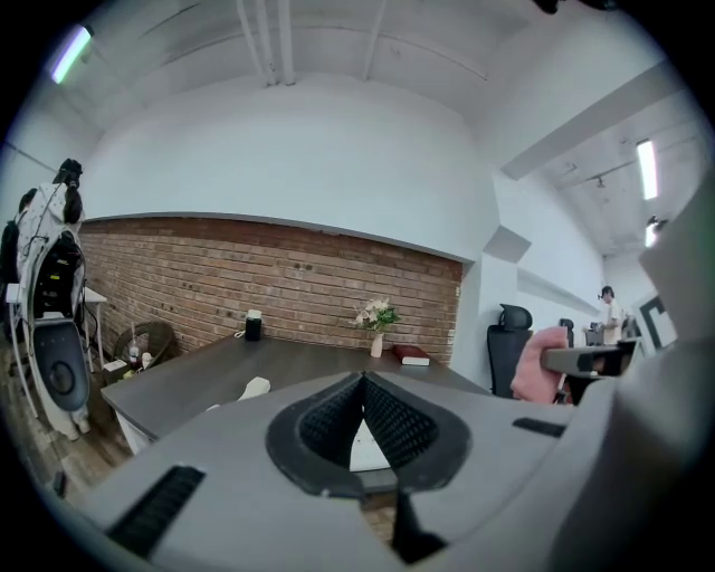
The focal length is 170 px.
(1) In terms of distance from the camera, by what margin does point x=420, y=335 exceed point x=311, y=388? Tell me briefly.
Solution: Approximately 99.3 cm.
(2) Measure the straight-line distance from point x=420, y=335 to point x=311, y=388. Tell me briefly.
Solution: I get 111.9 cm.
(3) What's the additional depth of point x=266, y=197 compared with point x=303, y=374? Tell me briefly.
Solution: About 25.1 cm further away.
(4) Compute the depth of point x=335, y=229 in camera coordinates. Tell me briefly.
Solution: Roughly 92.1 cm.
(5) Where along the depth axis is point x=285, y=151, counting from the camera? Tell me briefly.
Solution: The depth is 83.7 cm.
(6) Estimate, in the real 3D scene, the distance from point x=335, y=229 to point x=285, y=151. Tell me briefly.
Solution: Estimated: 62.8 cm.
